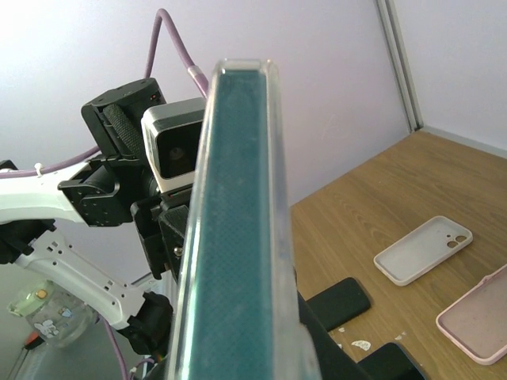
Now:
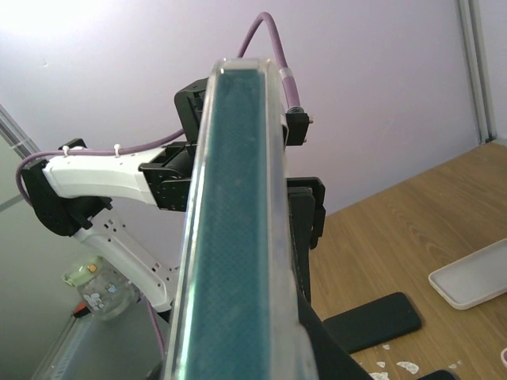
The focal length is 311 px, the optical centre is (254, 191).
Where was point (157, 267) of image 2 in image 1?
[110, 284]
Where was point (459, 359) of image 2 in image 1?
[403, 330]
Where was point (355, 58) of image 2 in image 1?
[291, 60]
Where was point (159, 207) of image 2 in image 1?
moved
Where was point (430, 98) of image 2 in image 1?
[363, 93]
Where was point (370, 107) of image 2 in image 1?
[310, 105]
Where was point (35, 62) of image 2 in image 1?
out of view
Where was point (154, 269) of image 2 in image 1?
[106, 287]
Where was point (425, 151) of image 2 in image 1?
[363, 143]
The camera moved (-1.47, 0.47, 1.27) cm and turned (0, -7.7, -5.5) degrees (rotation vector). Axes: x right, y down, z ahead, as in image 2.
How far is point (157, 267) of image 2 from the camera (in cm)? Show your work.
Same point in image 1: (110, 284)
Lens distortion: small
With the camera's turn undone = (110, 284) rotated by (0, 7.7, 5.5) degrees = (150, 268)
Disparity in x = 150 - 157 = -7 px, too small to triangulate
Estimated depth ≈ 52.1 cm
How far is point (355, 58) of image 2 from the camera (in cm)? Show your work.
Same point in image 1: (291, 60)
Lens distortion: small
With the camera's turn undone = (291, 60) rotated by (0, 7.7, 5.5) degrees = (347, 63)
Disparity in x = 347 - 355 = -8 px, too small to triangulate
Estimated depth ≈ 69.5 cm
